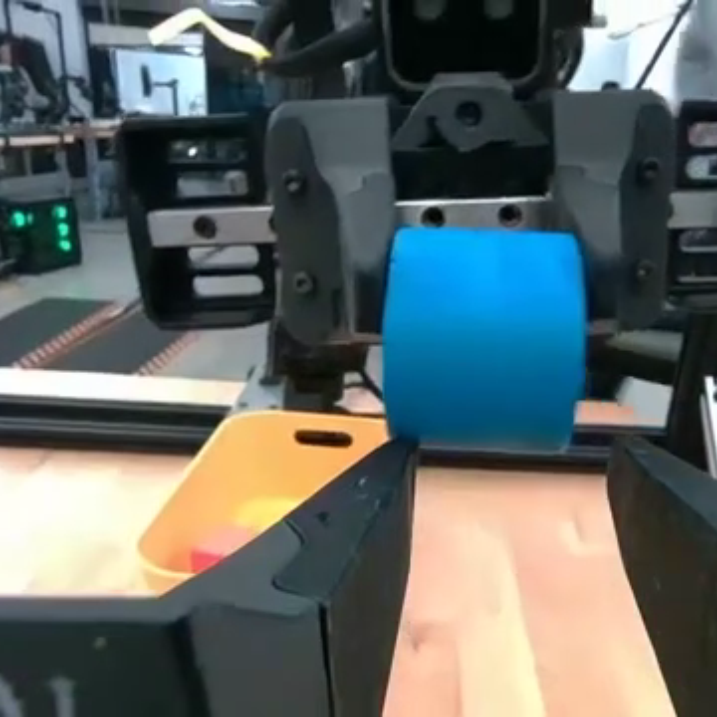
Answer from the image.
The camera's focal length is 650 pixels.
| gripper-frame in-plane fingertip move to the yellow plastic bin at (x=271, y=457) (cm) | left 15, down 18 |
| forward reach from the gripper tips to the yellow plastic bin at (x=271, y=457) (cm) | 35 |
